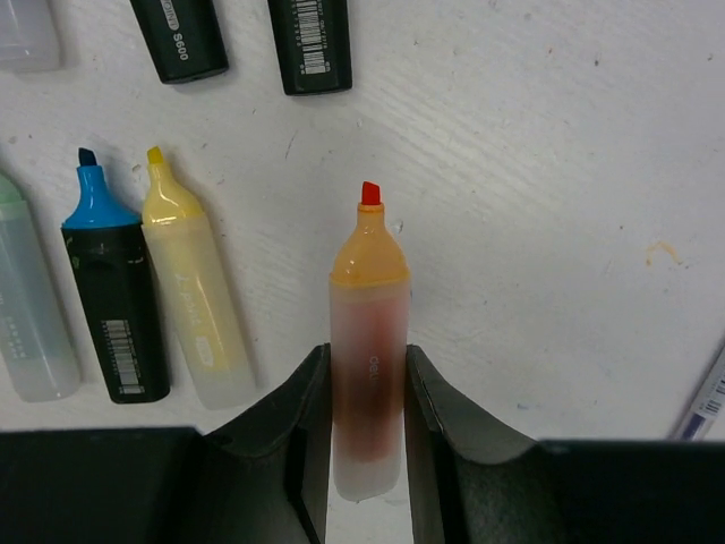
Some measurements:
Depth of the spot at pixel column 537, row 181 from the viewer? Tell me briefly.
Maybe 172mm.
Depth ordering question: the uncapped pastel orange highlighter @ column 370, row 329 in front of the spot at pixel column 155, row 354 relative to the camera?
Yes
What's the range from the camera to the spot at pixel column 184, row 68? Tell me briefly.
Maybe 146mm.
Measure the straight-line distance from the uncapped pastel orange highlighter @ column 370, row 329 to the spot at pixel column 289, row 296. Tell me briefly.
I'd say 67mm.
